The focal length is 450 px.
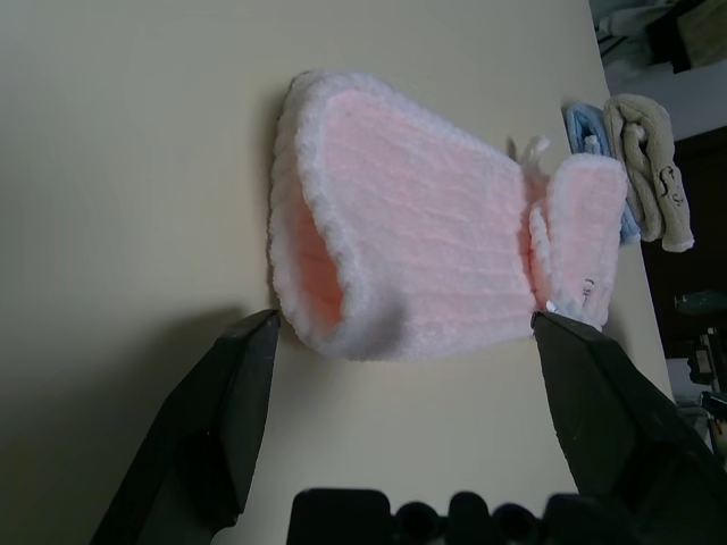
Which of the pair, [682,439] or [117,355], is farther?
[117,355]

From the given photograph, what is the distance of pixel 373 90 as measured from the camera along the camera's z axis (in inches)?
6.86

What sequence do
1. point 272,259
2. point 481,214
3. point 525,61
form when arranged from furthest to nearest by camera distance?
point 525,61 → point 481,214 → point 272,259

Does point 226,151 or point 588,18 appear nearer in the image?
point 226,151

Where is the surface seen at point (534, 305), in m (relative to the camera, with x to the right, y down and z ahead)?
(0.108, 0.018, 0.283)

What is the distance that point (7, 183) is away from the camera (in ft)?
0.316

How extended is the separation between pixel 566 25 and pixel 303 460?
696mm

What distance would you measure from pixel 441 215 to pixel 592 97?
60.1 cm

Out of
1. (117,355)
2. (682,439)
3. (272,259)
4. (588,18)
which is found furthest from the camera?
(588,18)

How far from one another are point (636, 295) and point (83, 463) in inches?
28.45

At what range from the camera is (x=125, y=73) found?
0.121 metres

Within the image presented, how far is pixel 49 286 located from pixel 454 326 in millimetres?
147

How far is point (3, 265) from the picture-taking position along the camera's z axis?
0.307 feet

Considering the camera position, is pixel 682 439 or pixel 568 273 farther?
pixel 568 273

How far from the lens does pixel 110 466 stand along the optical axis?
0.335ft

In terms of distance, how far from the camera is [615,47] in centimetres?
185.8

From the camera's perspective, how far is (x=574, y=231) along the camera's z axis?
31.2 centimetres

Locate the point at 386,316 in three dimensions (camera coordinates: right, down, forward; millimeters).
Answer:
(8, 13, 157)

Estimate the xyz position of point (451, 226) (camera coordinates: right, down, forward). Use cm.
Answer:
(4.4, -2.6, 22.5)

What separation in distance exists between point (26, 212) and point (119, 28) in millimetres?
60

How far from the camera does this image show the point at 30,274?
0.097 meters

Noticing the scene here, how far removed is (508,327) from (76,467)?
0.663 feet

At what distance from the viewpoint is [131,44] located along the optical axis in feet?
0.405
